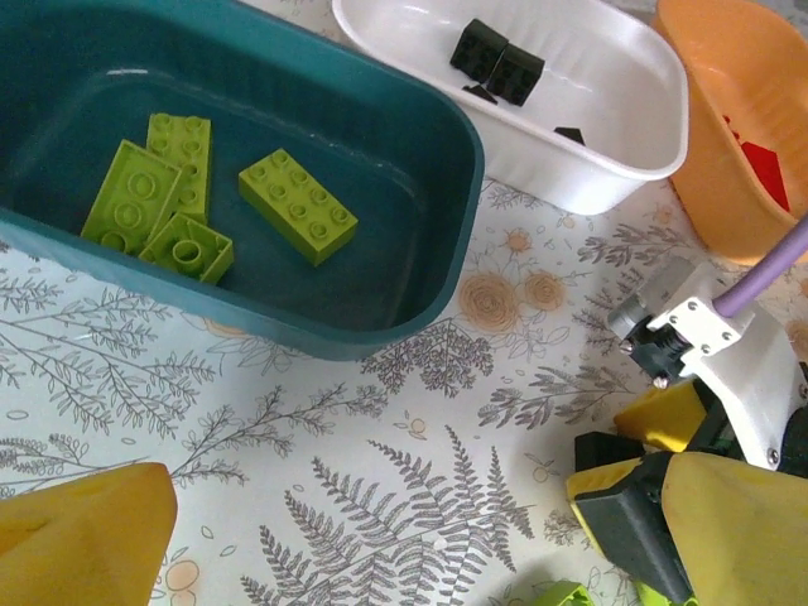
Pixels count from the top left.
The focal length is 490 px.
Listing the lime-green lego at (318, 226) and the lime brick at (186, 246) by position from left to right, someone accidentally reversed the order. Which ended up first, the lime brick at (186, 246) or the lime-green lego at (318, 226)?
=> the lime-green lego
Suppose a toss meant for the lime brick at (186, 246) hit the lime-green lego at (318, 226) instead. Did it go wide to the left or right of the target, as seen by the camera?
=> right
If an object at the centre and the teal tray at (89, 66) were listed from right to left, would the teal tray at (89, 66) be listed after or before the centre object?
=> after
